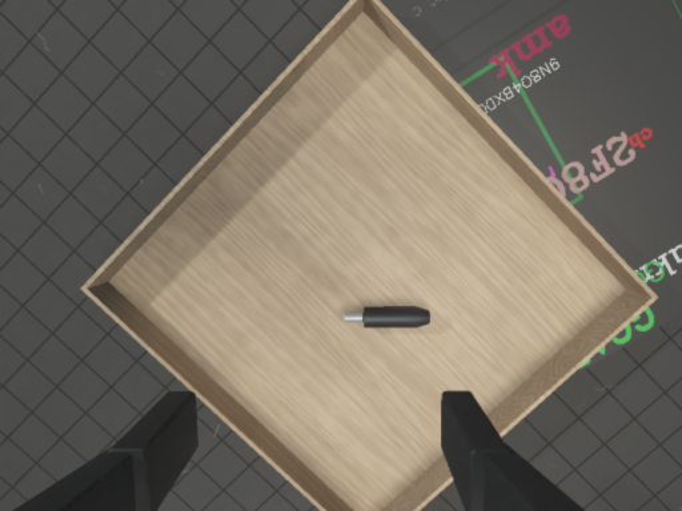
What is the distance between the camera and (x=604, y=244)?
211 mm

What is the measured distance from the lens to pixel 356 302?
23.7cm

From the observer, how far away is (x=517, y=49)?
0.730 feet

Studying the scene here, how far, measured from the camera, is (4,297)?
0.796ft

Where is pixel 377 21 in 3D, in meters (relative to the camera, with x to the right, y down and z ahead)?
(0.018, -0.117, 0.214)

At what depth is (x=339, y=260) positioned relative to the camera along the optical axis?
0.767 feet

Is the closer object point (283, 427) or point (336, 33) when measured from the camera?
point (336, 33)

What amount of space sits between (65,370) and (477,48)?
290 mm

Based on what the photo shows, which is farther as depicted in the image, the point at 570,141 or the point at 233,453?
the point at 233,453

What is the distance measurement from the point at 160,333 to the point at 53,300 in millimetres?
65

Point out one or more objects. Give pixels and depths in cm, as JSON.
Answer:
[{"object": "tray", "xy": [352, 233], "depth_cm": 23.2}, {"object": "plug", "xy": [390, 317], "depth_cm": 22.5}]

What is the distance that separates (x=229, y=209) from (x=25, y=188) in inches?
4.48

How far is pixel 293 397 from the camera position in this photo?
0.244m

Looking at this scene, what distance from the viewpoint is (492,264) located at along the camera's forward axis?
0.233 metres

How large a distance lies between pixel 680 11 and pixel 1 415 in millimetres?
434

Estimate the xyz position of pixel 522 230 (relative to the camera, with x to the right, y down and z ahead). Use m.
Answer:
(0.098, -0.013, 0.231)

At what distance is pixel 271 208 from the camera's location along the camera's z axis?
0.758 ft
